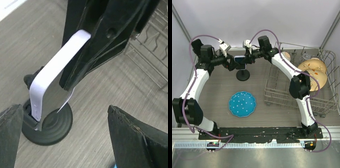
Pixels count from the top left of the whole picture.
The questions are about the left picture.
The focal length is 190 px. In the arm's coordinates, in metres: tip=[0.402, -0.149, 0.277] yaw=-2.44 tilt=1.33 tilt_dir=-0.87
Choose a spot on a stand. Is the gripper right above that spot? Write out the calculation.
Stand: at (50, 125)
Spot straight below the gripper: (67, 152)
Gap right in the picture ≈ -0.034 m
Gap up in the picture ≈ 0.050 m
Picture right, in the arm's axes = (cos(yaw), sin(yaw)) = (cos(-2.44), sin(-2.44)) = (-0.764, -0.645)
Picture up, in the arm's axes = (-sin(yaw), cos(yaw)) = (0.645, -0.764)
Move = gap right * picture right + gap up * picture up = -0.034 * (-0.764, -0.645) + 0.050 * (0.645, -0.764) = (0.058, -0.016) m
Goal = tip + move = (0.402, -0.149) + (0.058, -0.016) = (0.460, -0.165) m
Length of the move = sqrt(0.058^2 + (-0.016)^2) = 0.060 m
Lined up (within 0.02 m)? 0.060 >= 0.02, so no
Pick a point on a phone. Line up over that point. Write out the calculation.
Phone: at (54, 72)
Spot straight below the gripper: (67, 152)
Gap right in the picture ≈ -0.006 m
Gap up in the picture ≈ 0.022 m
Picture right, in the arm's axes = (cos(yaw), sin(yaw)) = (cos(-2.44), sin(-2.44)) = (-0.764, -0.645)
Picture up, in the arm's axes = (-sin(yaw), cos(yaw)) = (0.645, -0.764)
Move = gap right * picture right + gap up * picture up = -0.006 * (-0.764, -0.645) + 0.022 * (0.645, -0.764) = (0.019, -0.013) m
Goal = tip + move = (0.402, -0.149) + (0.019, -0.013) = (0.421, -0.162) m
Length of the move = sqrt(0.019^2 + (-0.013)^2) = 0.023 m
Lined up already (within 0.02 m)? 0.023 >= 0.02, so no
